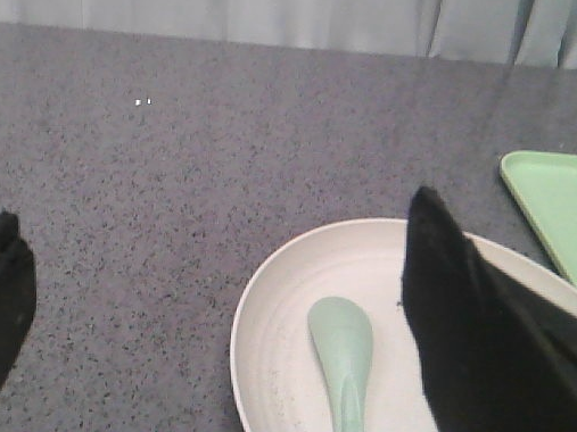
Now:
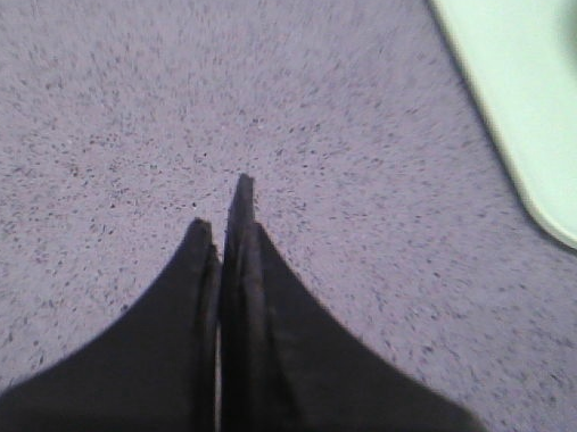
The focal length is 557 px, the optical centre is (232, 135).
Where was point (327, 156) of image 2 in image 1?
hidden
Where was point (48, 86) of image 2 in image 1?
[194, 235]
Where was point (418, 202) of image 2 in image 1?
hidden
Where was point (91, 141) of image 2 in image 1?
[227, 281]
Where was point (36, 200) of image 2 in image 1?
[181, 323]
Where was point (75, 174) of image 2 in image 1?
[214, 306]
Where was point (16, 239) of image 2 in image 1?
[164, 352]
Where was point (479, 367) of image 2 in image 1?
out of view
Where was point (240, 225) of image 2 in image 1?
on the gripper
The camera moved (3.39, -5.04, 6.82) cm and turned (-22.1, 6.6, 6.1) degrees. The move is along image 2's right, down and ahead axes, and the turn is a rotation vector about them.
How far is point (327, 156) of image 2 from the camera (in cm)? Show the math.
In image 1: hidden, so can't triangulate
Depth by eye ≈ 31.3 cm
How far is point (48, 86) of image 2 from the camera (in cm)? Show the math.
In image 1: (194, 235)
Lens distortion: small
With the camera's turn undone = (194, 235) rotated by (22.1, -6.6, -6.1) degrees = (127, 25)
Shift in x = 127 − 48 = 79 px
Pixels from centre = 127 − 232 = -105 px
Depth = (focal length × move right − pixels from centre × move ahead) ÷ shift = (557 × 3.39 − (-105) × 6.82) ÷ 79 = (1888.23 − (-716.1)) ÷ 79 = 2604.33 ÷ 79 = 33.0 cm
